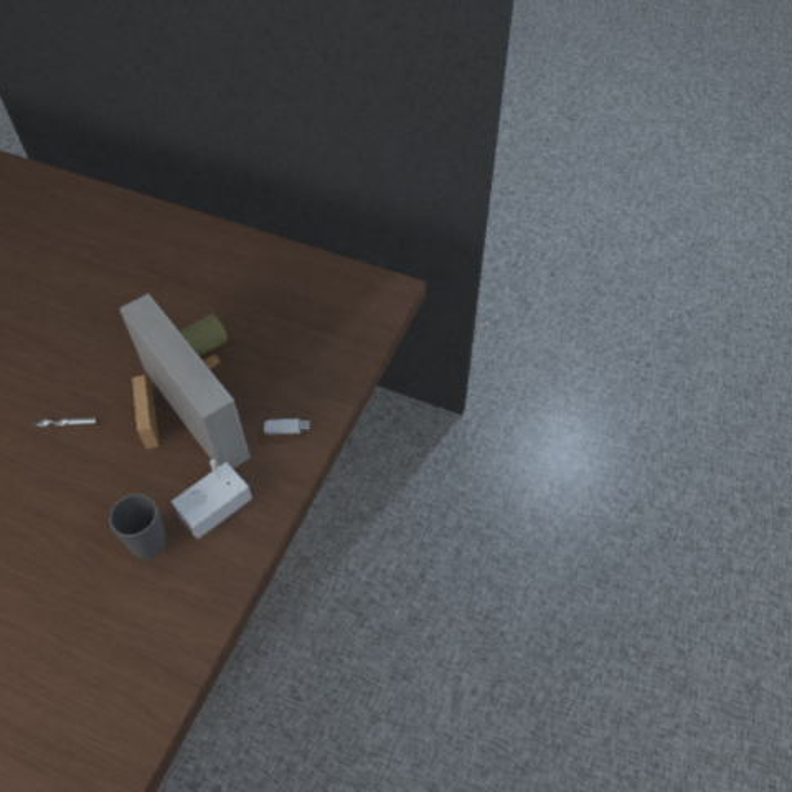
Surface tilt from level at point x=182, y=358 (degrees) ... 0
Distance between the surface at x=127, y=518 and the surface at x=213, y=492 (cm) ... 9.4
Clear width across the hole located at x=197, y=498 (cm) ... 2.1
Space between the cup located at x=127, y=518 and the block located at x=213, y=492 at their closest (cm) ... 2.0
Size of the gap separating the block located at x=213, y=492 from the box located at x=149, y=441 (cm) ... 8.8
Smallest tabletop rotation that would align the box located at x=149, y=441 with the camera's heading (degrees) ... 15
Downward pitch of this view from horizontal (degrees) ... 55
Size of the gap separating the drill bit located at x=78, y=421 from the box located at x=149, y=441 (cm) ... 5.3
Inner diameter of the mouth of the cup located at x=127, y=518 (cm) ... 4.5
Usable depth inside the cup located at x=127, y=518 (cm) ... 6.2
